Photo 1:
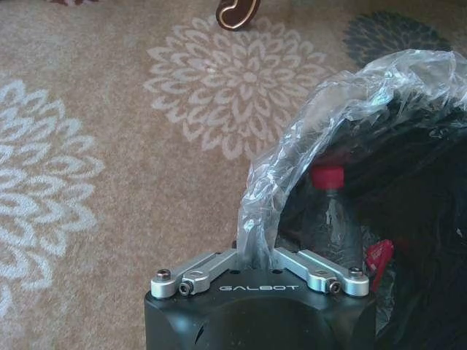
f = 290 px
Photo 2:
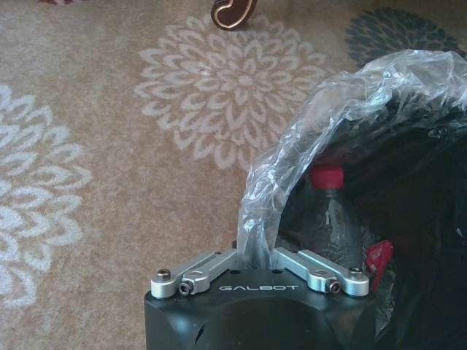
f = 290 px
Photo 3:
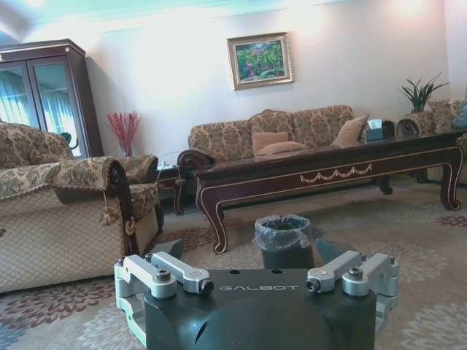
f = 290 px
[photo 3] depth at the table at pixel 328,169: 1732mm
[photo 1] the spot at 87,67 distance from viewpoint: 583mm
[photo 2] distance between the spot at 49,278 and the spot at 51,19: 535mm
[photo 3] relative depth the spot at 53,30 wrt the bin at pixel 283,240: 2383mm
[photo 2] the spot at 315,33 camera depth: 726mm
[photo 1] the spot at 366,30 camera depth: 804mm
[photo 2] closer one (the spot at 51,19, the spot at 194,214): The spot at 194,214
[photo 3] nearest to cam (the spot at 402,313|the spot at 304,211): The spot at 402,313
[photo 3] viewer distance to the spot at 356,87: 3831mm
